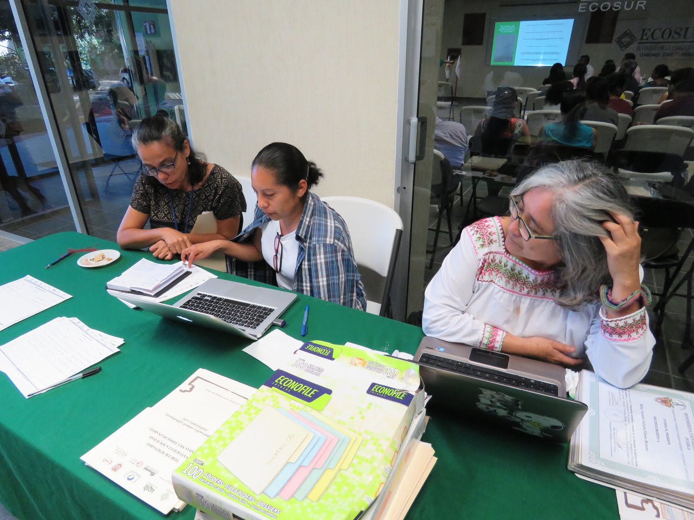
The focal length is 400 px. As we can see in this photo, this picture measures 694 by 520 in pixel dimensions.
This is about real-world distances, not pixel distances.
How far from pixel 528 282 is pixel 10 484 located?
5.13 feet

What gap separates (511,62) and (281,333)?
168 cm

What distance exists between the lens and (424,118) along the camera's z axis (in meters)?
2.16

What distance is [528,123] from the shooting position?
2.03 meters

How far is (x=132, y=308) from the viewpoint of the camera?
1.39 meters

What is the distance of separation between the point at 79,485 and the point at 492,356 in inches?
37.7

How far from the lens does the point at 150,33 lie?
2.82 meters

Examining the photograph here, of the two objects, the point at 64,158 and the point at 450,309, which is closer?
the point at 450,309

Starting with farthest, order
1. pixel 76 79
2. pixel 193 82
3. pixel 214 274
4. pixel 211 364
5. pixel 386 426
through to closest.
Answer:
1. pixel 76 79
2. pixel 193 82
3. pixel 214 274
4. pixel 211 364
5. pixel 386 426

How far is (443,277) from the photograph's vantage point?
1.29 m

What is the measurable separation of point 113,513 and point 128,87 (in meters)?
3.24

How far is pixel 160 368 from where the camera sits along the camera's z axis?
110cm

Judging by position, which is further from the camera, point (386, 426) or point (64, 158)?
point (64, 158)

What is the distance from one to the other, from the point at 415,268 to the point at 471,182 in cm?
63

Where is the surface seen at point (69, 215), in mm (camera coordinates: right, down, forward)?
(-2688, -434, 3885)

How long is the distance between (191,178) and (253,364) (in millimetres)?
1250

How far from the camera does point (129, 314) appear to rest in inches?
53.4

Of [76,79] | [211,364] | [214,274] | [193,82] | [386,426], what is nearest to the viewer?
[386,426]

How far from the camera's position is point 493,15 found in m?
1.88

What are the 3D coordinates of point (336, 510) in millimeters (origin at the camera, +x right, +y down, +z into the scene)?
(-15, 370, 594)

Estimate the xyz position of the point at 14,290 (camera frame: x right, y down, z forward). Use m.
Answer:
(-1.23, 0.11, 1.49)

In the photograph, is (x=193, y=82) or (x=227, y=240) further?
(x=193, y=82)

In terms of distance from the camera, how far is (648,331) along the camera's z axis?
1.02 meters
